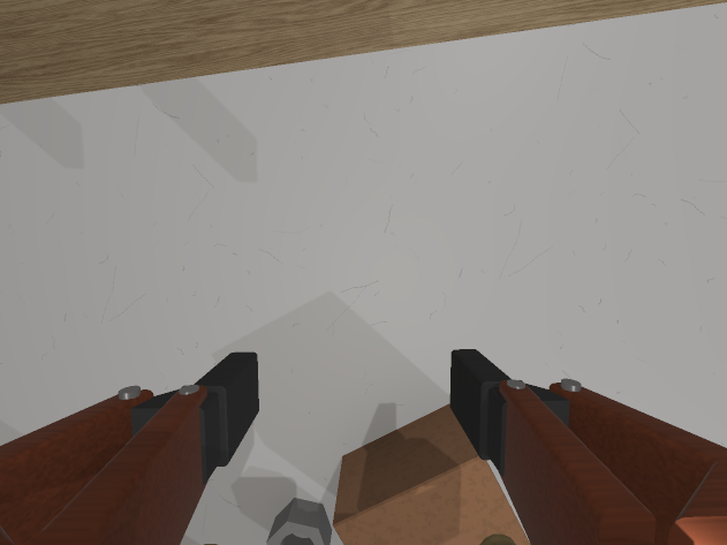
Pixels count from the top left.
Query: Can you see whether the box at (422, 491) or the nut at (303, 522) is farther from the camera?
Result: nut
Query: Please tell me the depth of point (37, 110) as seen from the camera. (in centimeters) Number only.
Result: 17.6
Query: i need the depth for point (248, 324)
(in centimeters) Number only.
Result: 18.4
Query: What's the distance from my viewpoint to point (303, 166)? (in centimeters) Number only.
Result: 17.4
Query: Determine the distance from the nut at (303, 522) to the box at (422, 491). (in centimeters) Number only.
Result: 8.6
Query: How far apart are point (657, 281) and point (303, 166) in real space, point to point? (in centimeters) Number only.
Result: 21.3
